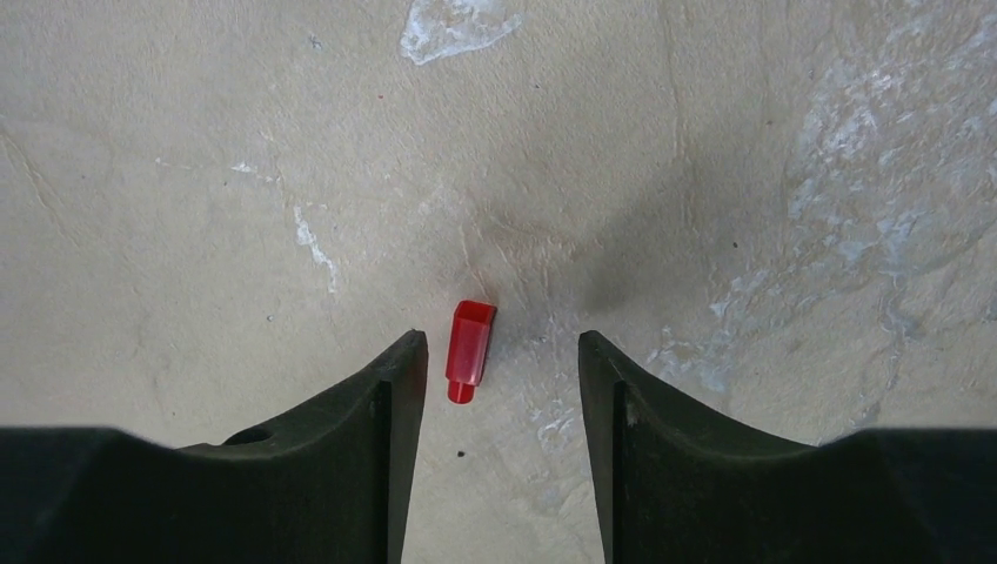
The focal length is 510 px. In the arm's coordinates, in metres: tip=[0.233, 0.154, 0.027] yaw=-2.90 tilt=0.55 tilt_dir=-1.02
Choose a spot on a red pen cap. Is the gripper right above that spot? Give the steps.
Red pen cap: at (475, 314)
Spot straight below the gripper: (513, 318)
Error right in the image ≈ -0.010 m
Error up in the image ≈ 0.004 m
Image right, in the arm's axes = (cos(yaw), sin(yaw)) = (cos(-2.90), sin(-2.90)) = (-0.971, -0.239)
Image up, in the arm's axes = (-sin(yaw), cos(yaw)) = (0.239, -0.971)
Move = error right × image right + error up × image up = -0.010 × (-0.971, -0.239) + 0.004 × (0.239, -0.971) = (0.011, -0.001) m
Target = tip + move = (0.233, 0.154) + (0.011, -0.001) = (0.244, 0.153) m
Length of the move = √(0.011² + (-0.001)²) = 0.011 m
Lined up (within 0.02 m)? 0.011 < 0.02, so yes
